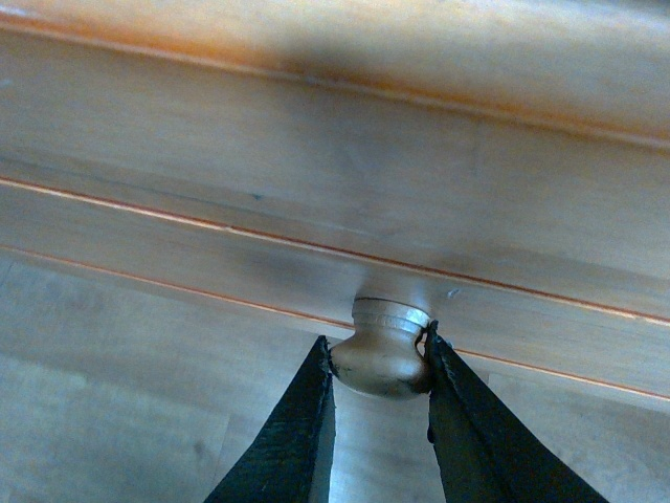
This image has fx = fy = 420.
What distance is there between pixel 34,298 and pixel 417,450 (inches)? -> about 16.3 in
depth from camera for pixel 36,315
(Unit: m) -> about 0.423 m
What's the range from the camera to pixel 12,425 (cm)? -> about 38.6 cm
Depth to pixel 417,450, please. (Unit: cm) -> about 38.0 cm
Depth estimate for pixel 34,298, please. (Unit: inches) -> about 16.9 in
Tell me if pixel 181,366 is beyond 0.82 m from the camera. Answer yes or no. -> no
